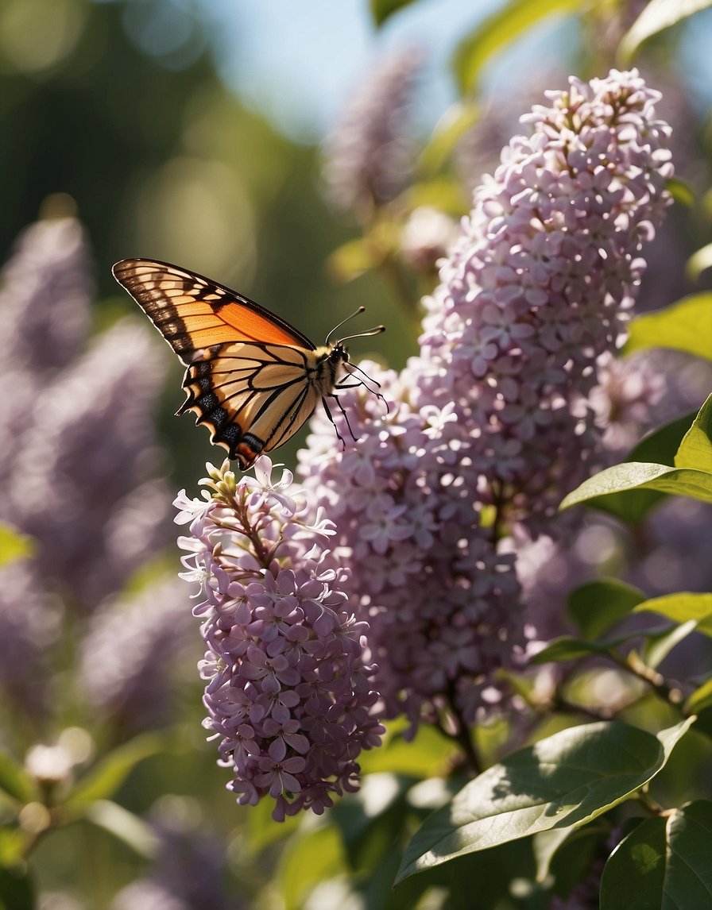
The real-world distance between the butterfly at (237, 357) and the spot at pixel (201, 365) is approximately 0.9 cm.
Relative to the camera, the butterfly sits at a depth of 40.0 cm.
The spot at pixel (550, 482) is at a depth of 36.5 cm.
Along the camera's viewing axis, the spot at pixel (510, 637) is 35.0 cm out.
